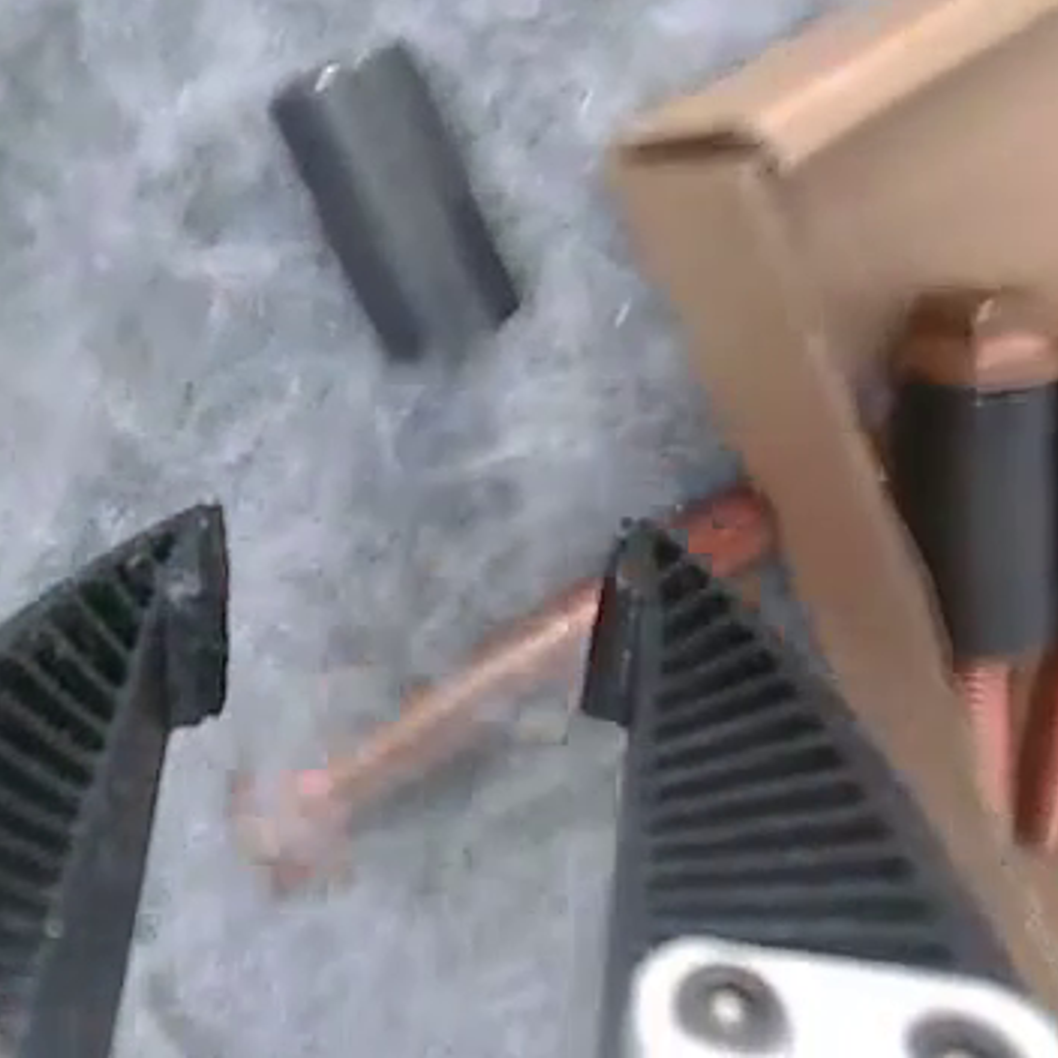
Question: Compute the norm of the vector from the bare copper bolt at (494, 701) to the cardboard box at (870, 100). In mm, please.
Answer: 91 mm

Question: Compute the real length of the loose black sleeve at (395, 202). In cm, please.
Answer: 3.7 cm

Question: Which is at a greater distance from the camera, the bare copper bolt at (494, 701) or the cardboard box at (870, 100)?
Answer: the bare copper bolt

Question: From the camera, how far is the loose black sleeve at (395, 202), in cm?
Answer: 15.5 cm

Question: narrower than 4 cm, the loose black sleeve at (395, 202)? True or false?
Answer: true

